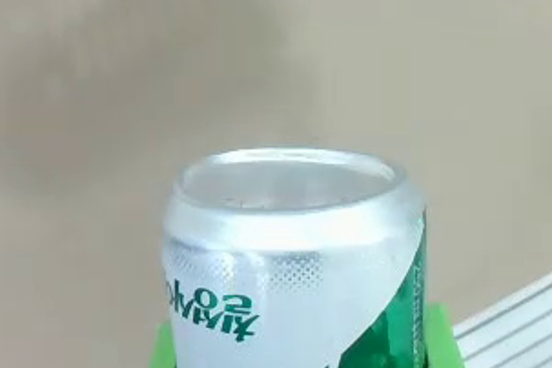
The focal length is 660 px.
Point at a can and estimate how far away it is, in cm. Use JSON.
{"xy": [294, 246], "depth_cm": 10.1}
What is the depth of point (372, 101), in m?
0.387
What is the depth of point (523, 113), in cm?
40.6
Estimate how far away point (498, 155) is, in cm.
41.2
